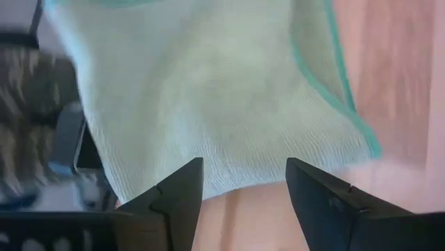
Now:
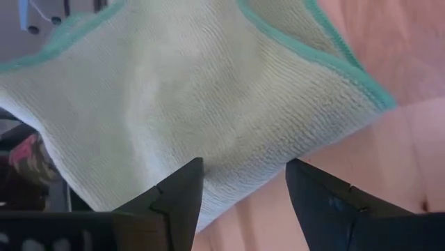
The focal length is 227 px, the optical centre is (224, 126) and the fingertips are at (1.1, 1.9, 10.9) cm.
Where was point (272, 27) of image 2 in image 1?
[309, 70]
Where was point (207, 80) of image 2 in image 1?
[249, 89]
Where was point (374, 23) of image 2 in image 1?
[374, 102]
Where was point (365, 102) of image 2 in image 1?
[364, 146]
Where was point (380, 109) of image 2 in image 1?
[371, 154]
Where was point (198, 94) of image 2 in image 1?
[239, 97]
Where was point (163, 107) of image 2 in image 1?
[205, 96]
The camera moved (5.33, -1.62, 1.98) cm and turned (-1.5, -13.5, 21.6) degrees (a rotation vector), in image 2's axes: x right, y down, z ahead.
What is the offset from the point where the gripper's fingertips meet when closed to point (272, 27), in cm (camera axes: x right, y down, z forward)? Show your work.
In image 1: (309, 70)
Lens distortion: small
With the camera's turn undone = (309, 70) rotated by (1.5, 13.5, -21.6) degrees = (344, 15)
Parallax in x = 344 − 272 = 72 px
Pixels from centre = 344 − 224 = 120 px
Depth = (focal length × move right − pixels from centre × move ahead) / parallax = (227 × 5.33 − 120 × 1.98) / 72 = (1209.91 − 237.6) / 72 = 972.31 / 72 = 13.5 cm
Right of the camera = (x − centre x) × depth / focal length = (272 − 224) × 13.5 / 227 = 2.9 cm
Down from the camera = (y − centre y) × depth / focal length = (27 − 126) × 13.5 / 227 = -5.9 cm
Offset = (right, down, depth) − fingertips = (2.9, -5.9, 13.5) − (1.1, 1.9, 10.9) = (1.8, -7.8, 2.6) cm
Between the fingers? no
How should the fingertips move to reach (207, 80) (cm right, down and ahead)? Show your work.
In image 1: (249, 89)
Lens distortion: small
With the camera's turn undone = (249, 89) rotated by (1.5, 13.5, -21.6) degrees = (287, 64)
Parallax in x = 287 − 207 = 80 px
Pixels from centre = 287 − 224 = 63 px
Depth = (focal length × move right − pixels from centre × move ahead) / parallax = (227 × 5.33 − 63 × 1.98) / 80 = (1209.91 − 124.74) / 80 = 1085.17 / 80 = 13.6 cm
Right of the camera = (x − centre x) × depth / focal length = (207 − 224) × 13.6 / 227 = -1.0 cm
Down from the camera = (y − centre y) × depth / focal length = (80 − 126) × 13.6 / 227 = -2.8 cm
Offset = (right, down, depth) − fingertips = (-1.0, -2.8, 13.6) − (1.1, 1.9, 10.9) = (-2.1, -4.7, 2.7) cm
Between the fingers? no
